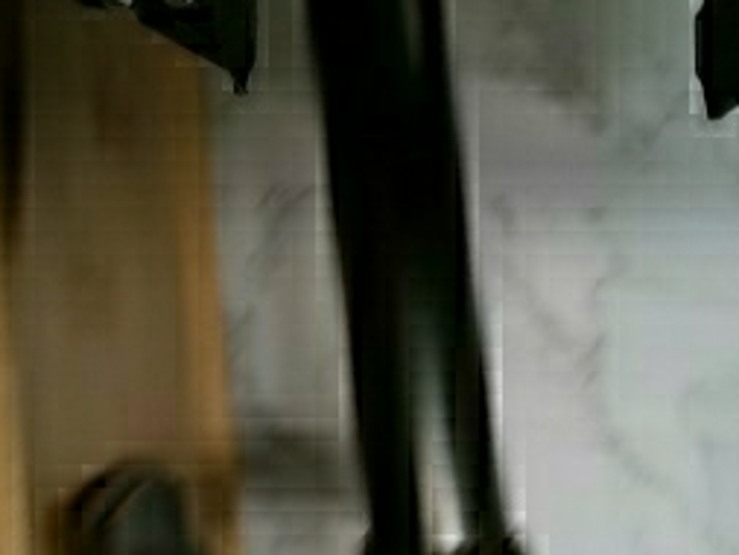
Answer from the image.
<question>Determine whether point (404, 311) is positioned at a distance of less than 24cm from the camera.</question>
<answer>Yes</answer>
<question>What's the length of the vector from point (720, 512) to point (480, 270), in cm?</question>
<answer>7.8</answer>
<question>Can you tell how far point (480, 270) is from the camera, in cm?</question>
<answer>22.2</answer>
